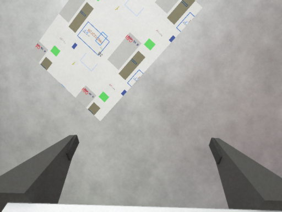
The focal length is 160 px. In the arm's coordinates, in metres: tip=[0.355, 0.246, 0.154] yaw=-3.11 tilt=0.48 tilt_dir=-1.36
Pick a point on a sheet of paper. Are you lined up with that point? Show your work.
Sheet of paper: pixel (109, 45)
Spot straight below the gripper: (153, 106)
Error right in the picture ≈ -0.092 m
Error up in the picture ≈ 0.122 m
Picture right, in the arm's axes = (cos(yaw), sin(yaw)) = (cos(-3.11), sin(-3.11)) = (-1.000, -0.032)
Picture up, in the arm's axes = (-sin(yaw), cos(yaw)) = (0.032, -1.000)
Move = error right × picture right + error up × picture up = -0.092 × (-1.000, -0.032) + 0.122 × (0.032, -1.000) = (0.096, -0.119) m
New position = tip + move = (0.355, 0.246) + (0.096, -0.119) = (0.451, 0.127) m
Length of the move = √(0.096² + (-0.119)²) = 0.153 m
Lined up (within 0.02 m)? 0.153 ≥ 0.02, so no
